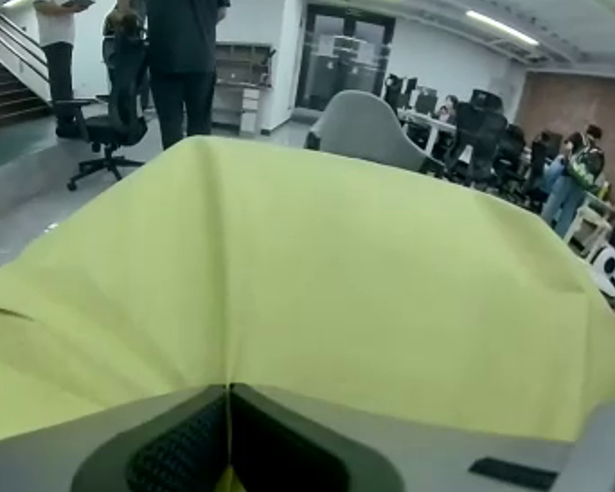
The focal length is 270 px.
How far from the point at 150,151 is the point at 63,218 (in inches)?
55.40

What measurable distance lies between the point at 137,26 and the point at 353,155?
156.5cm

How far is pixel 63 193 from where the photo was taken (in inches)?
53.02

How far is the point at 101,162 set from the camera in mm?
1566

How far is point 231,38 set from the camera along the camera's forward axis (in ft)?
10.18

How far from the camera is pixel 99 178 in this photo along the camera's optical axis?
1.64m

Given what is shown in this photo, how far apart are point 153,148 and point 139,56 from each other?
4.080 ft

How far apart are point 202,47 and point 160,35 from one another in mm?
270

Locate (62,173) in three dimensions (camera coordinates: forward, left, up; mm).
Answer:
(1452, 1787, 595)

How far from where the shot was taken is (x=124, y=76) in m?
1.27

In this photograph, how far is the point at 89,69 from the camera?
306.8cm

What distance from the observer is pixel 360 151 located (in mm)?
1152

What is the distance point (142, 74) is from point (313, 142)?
4.905ft

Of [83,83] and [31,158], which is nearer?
[31,158]

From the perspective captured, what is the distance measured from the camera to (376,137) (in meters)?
1.13

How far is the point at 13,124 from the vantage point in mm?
1850

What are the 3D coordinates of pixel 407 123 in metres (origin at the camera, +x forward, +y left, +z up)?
(3.610, -1.403, 1.642)

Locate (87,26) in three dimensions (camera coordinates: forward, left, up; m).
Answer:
(2.679, 3.178, 3.697)

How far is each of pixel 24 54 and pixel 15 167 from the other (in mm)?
3135
